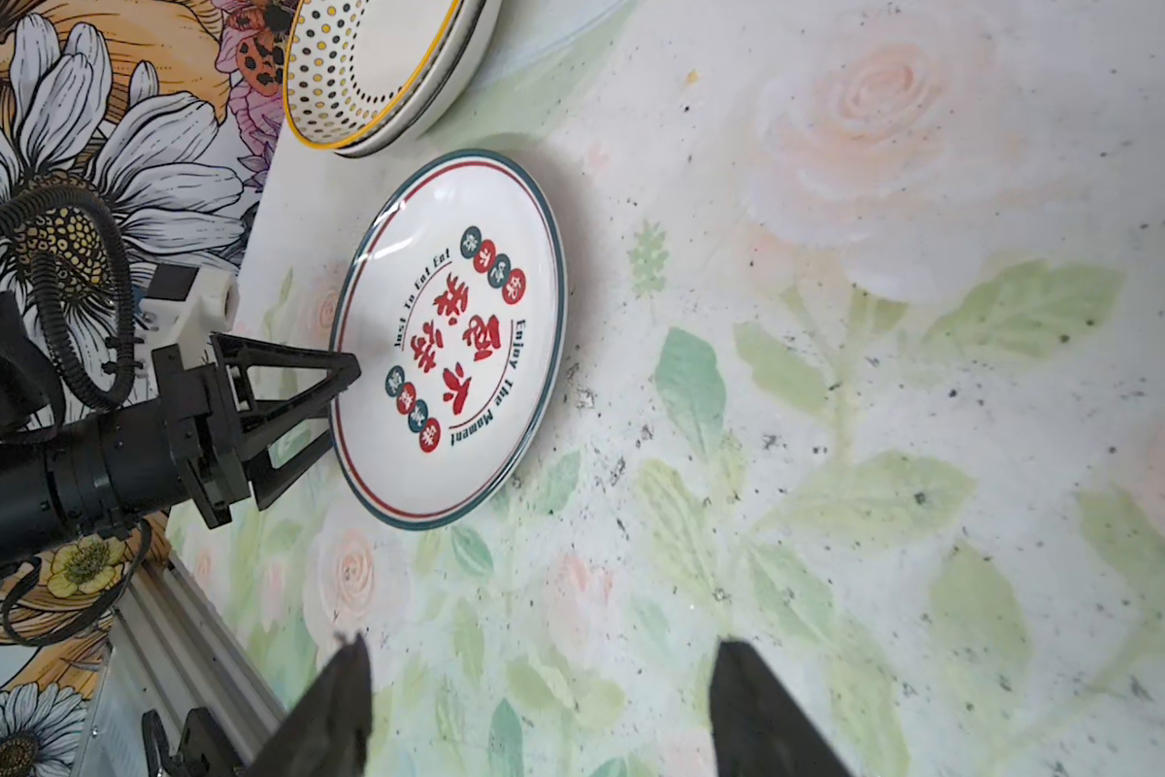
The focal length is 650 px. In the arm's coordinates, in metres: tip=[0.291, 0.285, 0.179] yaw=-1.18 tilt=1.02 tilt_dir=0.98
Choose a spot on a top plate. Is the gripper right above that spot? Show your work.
Top plate: pixel (452, 302)
Going straight down, the gripper lands at: (880, 598)
Offset right in the image ≈ -0.205 m
Offset up in the image ≈ 0.140 m
Image right, in the arm's axes = (cos(yaw), sin(yaw)) = (cos(-1.18), sin(-1.18)) = (0.381, -0.925)
Image up, in the arm's axes = (-sin(yaw), cos(yaw)) = (0.925, 0.381)
Move = offset right × image right + offset up × image up = -0.205 × (0.381, -0.925) + 0.140 × (0.925, 0.381) = (0.051, 0.243) m
New position = tip + move = (0.291, 0.285) + (0.051, 0.243) = (0.342, 0.528) m
Length of the move = √(0.051² + 0.243²) = 0.248 m
Lined up (within 0.02 m)? 0.248 ≥ 0.02, so no
